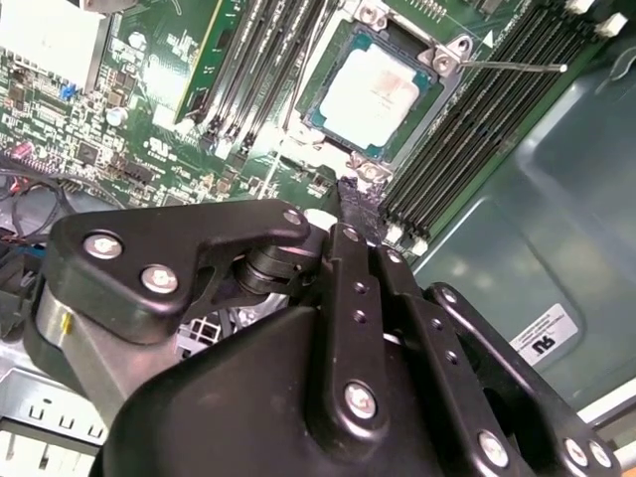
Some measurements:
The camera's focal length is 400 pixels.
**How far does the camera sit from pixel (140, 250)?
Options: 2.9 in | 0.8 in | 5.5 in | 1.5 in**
2.9 in

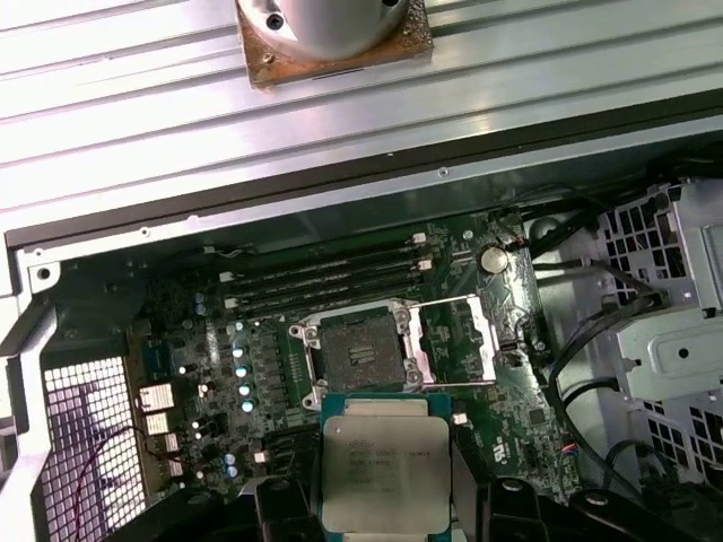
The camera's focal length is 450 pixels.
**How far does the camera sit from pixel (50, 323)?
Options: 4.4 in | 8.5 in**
8.5 in

